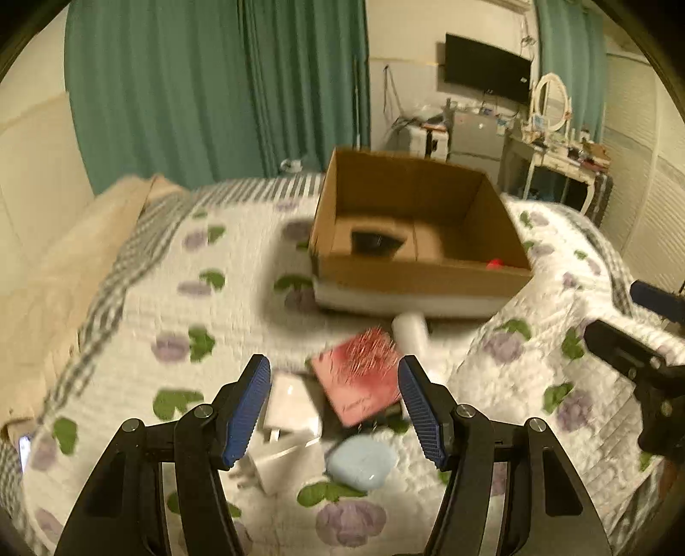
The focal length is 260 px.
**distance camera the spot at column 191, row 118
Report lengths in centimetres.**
Approximately 102.7 centimetres.

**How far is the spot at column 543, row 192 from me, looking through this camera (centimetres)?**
Approximately 156.8 centimetres.

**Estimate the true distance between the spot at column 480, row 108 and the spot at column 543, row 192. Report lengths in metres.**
Approximately 0.933 metres.

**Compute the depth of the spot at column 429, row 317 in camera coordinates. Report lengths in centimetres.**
Approximately 27.1 centimetres.

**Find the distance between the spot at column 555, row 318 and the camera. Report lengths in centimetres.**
Approximately 23.7 centimetres.

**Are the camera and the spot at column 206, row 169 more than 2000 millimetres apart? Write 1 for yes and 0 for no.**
0

